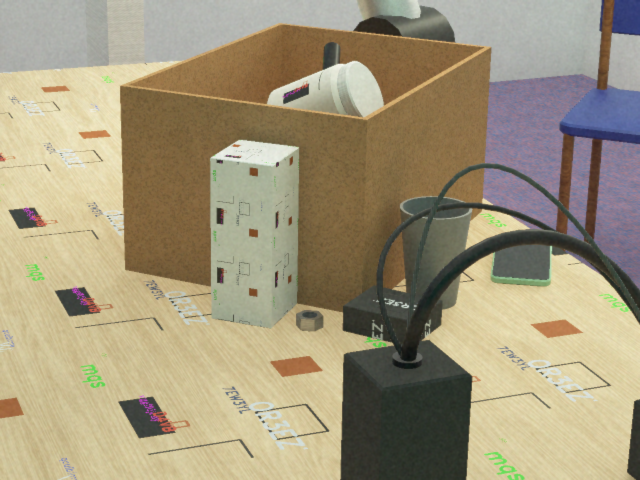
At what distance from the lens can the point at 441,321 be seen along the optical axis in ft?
5.18

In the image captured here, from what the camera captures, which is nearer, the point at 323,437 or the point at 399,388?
the point at 399,388

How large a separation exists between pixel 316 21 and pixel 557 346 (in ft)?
13.57

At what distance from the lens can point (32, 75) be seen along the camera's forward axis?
8.546 ft

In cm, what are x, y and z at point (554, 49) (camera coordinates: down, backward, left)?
(-77.6, -601.3, -95.6)

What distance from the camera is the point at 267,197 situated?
59.67 inches

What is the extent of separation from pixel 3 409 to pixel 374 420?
1.434 ft

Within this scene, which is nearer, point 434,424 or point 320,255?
point 434,424

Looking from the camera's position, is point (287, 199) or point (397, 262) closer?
point (287, 199)

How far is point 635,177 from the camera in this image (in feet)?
15.61

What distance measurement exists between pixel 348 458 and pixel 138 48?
308.4cm

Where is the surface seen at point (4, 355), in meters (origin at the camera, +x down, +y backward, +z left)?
(0.116, -1.488, 0.318)

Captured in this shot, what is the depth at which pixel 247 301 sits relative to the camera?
1.56 metres

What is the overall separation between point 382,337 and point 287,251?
14.0cm

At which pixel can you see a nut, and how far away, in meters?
(309,320), 1.555 meters

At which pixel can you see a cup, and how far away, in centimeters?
(437, 244), 158.5 centimeters

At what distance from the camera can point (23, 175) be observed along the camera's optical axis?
2.05 m

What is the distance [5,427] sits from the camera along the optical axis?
52.78 inches

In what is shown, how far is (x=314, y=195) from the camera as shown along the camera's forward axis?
62.23 inches
